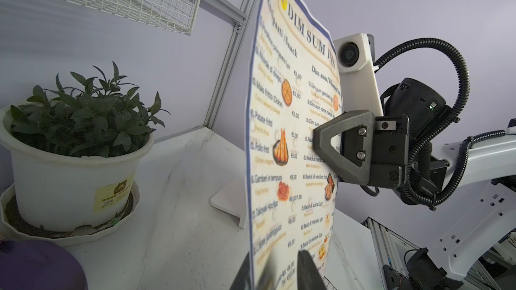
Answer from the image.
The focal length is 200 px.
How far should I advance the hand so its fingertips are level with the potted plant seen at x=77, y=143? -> 17.2 cm
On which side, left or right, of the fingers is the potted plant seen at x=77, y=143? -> Left
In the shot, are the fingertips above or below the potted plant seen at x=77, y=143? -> Below
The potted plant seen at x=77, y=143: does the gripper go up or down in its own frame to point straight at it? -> Down
